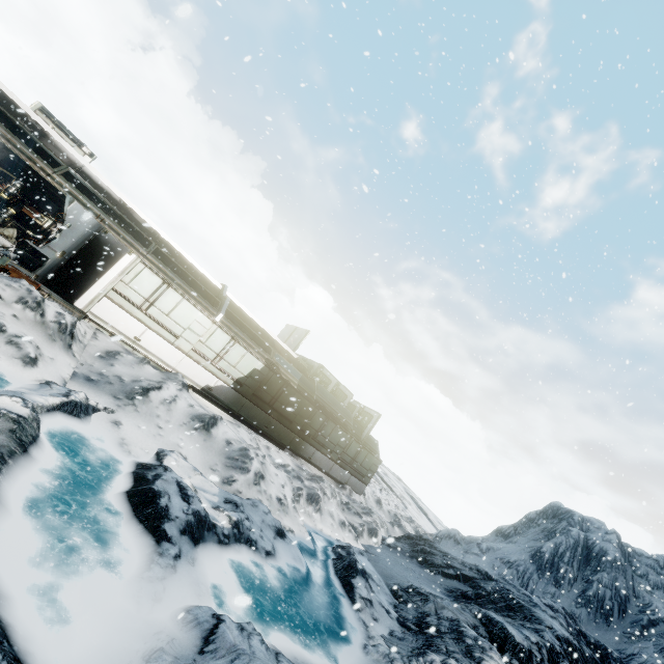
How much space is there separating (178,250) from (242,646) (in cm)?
1547

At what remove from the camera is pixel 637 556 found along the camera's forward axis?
26688 millimetres

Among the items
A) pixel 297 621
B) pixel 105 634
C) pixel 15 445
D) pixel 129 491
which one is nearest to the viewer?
pixel 105 634

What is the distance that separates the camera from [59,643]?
10.2 ft

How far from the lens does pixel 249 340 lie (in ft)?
52.4

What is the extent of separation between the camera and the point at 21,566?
3.57 m

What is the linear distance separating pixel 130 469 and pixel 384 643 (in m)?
6.48

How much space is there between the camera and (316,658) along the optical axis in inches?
215

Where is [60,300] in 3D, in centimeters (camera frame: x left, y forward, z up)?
(881, 1078, 103)

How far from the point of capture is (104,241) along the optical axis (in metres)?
11.8

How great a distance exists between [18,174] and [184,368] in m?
13.1

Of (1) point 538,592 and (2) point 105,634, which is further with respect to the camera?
(1) point 538,592

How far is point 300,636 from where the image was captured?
5.89 m

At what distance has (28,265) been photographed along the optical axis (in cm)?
1530

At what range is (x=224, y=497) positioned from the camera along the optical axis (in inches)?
322

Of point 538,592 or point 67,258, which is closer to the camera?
point 67,258

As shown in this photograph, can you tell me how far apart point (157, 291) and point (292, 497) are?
9159 mm

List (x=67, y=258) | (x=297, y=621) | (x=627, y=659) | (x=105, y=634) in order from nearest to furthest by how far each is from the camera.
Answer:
1. (x=105, y=634)
2. (x=297, y=621)
3. (x=67, y=258)
4. (x=627, y=659)

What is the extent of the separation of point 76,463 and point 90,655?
12.3 feet

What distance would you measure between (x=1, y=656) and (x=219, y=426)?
9013 mm

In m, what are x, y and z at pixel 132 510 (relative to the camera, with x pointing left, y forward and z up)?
(3.19, 5.30, -2.86)

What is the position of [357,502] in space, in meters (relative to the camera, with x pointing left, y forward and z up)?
(-1.51, 19.73, -10.14)

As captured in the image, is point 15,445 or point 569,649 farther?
point 569,649
